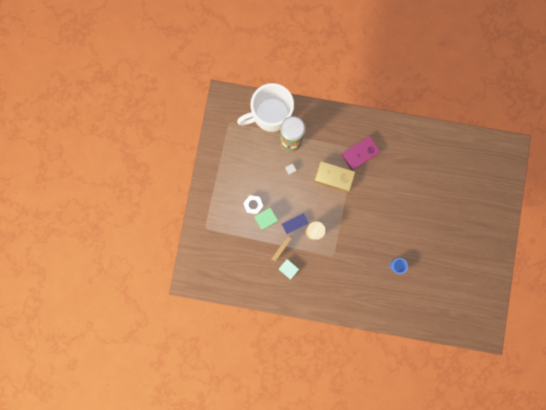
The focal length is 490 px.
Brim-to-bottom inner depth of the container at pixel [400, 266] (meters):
0.029 metres
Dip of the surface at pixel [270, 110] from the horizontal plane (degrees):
0 deg
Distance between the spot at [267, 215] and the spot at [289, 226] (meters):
0.061 metres
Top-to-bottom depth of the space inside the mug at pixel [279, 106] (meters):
0.081 metres
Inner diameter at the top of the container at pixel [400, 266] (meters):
0.029 metres
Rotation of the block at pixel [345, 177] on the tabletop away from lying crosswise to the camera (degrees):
17 deg
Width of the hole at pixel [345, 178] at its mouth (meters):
0.024 metres
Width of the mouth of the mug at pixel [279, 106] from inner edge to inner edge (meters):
0.086 metres
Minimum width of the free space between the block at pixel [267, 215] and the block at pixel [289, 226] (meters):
0.011 metres
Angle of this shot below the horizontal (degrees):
85 deg
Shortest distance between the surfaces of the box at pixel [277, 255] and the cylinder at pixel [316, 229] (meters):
0.038 metres
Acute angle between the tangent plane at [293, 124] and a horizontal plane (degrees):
0 deg
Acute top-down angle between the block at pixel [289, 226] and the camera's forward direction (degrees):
64 deg
